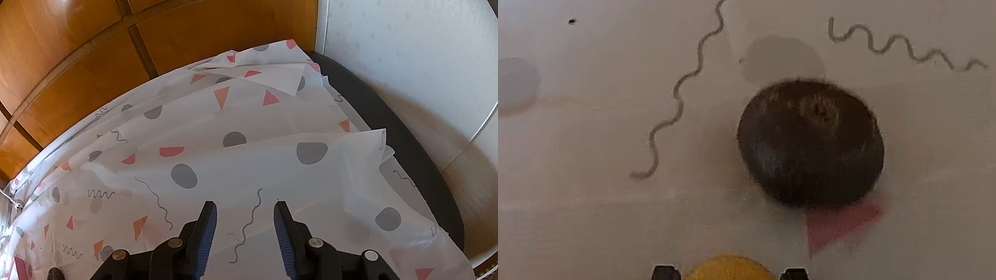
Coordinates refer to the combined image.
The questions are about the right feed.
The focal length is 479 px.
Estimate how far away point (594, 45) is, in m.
0.17
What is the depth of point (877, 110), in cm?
16.3
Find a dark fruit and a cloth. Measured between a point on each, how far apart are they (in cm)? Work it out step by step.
Dark fruit: at (810, 150), depth ≈ 12.8 cm
Cloth: at (964, 236), depth ≈ 13.8 cm
Gap across the image ≈ 6.0 cm
Depth gap = 13.8 - 12.8 = 1.0 cm
Straight-line distance = sqrt(gap across the image^2 + depth gap^2) = sqrt(6.0^2 + 1.0^2) = 6.1 cm
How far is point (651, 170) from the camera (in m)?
0.14
